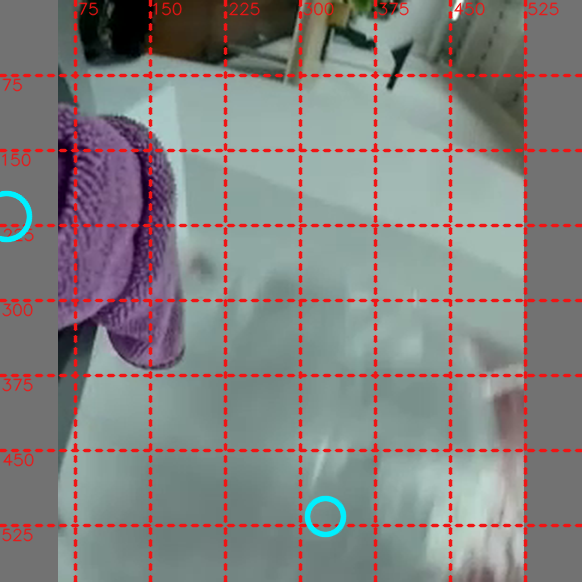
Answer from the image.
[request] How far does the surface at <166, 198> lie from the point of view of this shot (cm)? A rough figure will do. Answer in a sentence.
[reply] The distance from the camera to the surface at <166, 198> comes out to 7 centimeters.
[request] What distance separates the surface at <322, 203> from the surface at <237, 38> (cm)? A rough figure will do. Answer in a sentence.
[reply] A string stretched from the surface at <322, 203> to the surface at <237, 38> would measure 231 centimeters.
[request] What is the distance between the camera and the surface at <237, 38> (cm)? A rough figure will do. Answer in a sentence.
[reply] In camera coordinates, the surface at <237, 38> has a depth of 170 centimeters.
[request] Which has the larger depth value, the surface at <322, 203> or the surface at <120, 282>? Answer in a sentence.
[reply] Of the surface at <322, 203> and the surface at <120, 282>, the one farther from the camera is the surface at <322, 203>.
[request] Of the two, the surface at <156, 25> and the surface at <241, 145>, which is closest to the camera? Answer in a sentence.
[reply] Of the surface at <241, 145> and the surface at <156, 25>, the one nearer the lens is the surface at <241, 145>.
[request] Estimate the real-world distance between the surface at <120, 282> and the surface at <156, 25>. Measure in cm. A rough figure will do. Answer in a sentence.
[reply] Measured point to point, the surface at <120, 282> and the surface at <156, 25> are 167 centimeters apart.
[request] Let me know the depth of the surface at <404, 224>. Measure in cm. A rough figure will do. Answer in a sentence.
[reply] From where the picture was taken, the surface at <404, 224> is about 45 centimeters away.
